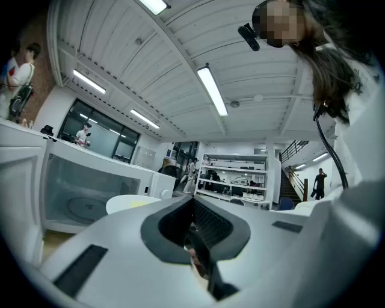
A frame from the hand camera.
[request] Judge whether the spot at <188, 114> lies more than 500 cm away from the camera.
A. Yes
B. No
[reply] B. No
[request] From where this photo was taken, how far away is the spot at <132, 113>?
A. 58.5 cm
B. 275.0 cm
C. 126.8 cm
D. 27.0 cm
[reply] B. 275.0 cm
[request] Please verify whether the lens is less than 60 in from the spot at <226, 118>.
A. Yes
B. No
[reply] B. No
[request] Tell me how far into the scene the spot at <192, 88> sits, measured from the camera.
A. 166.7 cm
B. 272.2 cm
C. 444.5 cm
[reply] A. 166.7 cm
